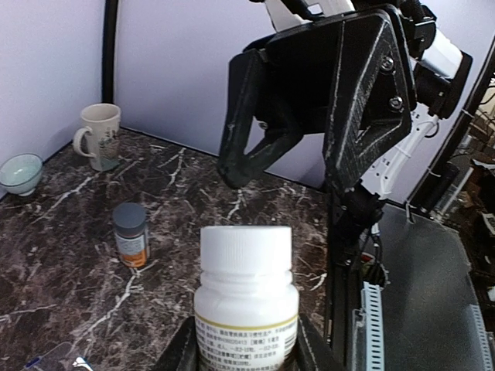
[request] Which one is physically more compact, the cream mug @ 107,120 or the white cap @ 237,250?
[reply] white cap
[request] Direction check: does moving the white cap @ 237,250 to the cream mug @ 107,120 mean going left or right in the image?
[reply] left
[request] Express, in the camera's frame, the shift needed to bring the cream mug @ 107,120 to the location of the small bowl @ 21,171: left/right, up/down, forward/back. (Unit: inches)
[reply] 8.5 to the left, then 4.1 down, then 1.5 back
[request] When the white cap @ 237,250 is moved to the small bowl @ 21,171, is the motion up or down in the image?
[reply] up
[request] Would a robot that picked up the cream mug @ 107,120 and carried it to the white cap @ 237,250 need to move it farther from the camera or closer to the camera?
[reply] closer
